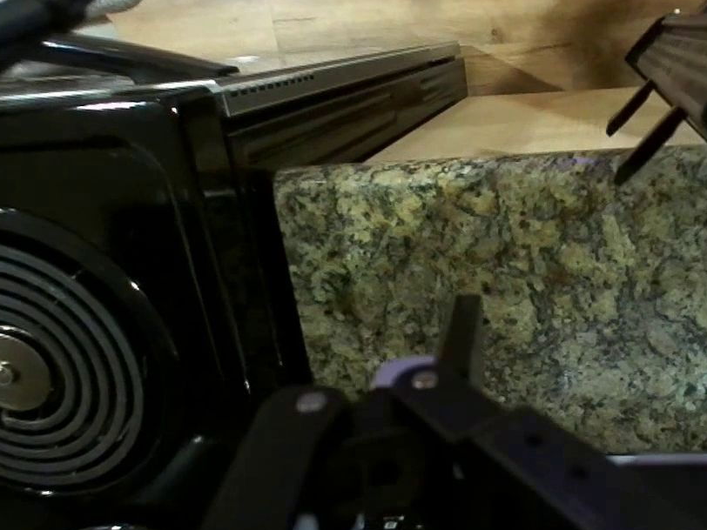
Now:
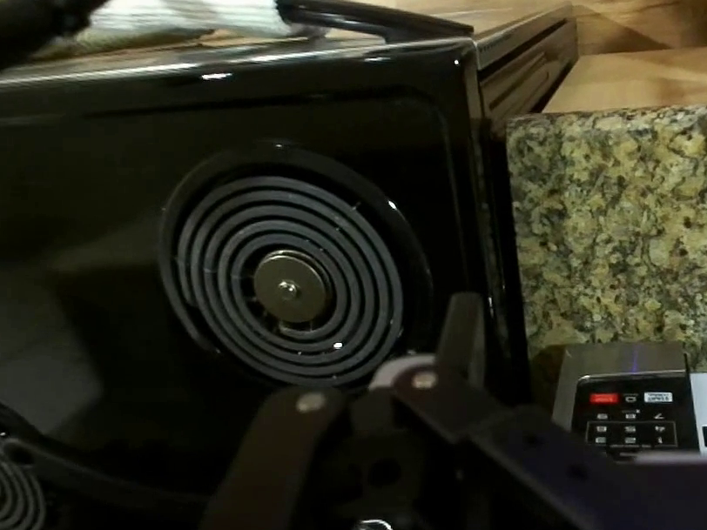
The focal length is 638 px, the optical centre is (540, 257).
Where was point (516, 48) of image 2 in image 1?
[324, 91]
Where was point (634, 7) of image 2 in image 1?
[523, 48]
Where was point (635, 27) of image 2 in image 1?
[525, 68]
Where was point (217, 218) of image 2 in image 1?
out of view
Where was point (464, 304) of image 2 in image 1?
on the gripper
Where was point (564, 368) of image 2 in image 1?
hidden
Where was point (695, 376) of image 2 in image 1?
hidden
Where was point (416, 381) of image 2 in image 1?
on the gripper
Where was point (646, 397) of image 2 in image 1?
hidden
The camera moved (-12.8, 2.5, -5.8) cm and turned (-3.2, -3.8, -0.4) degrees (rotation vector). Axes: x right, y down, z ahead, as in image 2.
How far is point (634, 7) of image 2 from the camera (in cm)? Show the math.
Same point in image 1: (523, 48)
Lens distortion: small
With the camera's turn undone = (523, 48) rotated by (3.2, 3.8, 0.4) degrees = (567, 8)
Shift in x = 567 - 634 = -67 px
Pixels from centre = 567 - 540 = 27 px
Depth = (focal length · move right - pixels from centre · move ahead) / shift = (638 · (-12.8) - 27 · (-5.8)) / (-67) = (-8166.4 - (-156.6)) / (-67) = -8009.8 / (-67) = 119.5 cm
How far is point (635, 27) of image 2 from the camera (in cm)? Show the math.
Same point in image 1: (525, 68)
Lens distortion: small
With the camera's turn undone = (525, 68) rotated by (3.2, 3.8, 0.4) degrees = (569, 28)
Shift in x = 569 - 635 = -66 px
Pixels from centre = 569 - 540 = 29 px
Depth = (focal length · move right - pixels from centre · move ahead) / shift = (638 · (-12.8) - 29 · (-5.8)) / (-66) = (-8166.4 - (-168.2)) / (-66) = -7998.2 / (-66) = 121.2 cm
